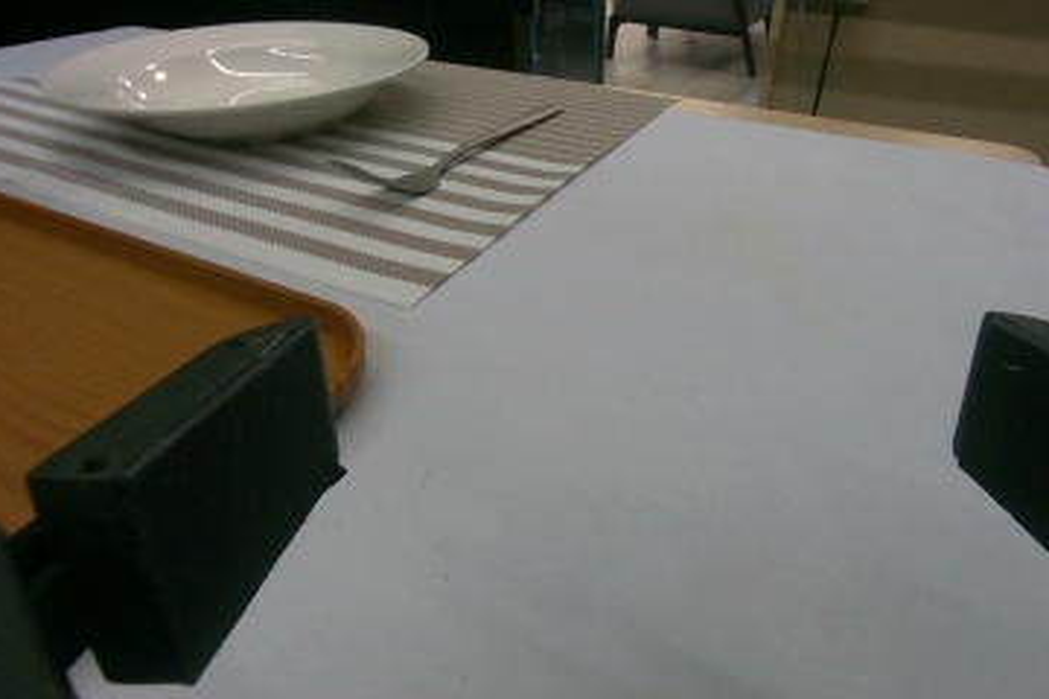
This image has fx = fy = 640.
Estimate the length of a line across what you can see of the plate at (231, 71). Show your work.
Actual size ≈ 18.5 cm
Edges: (45, 91), (400, 73)
Size in the image = sqrt((400 - 45)^2 + (91 - 73)^2) = 355 px
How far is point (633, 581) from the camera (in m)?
0.15
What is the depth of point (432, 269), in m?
0.26
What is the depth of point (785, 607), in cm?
14.1
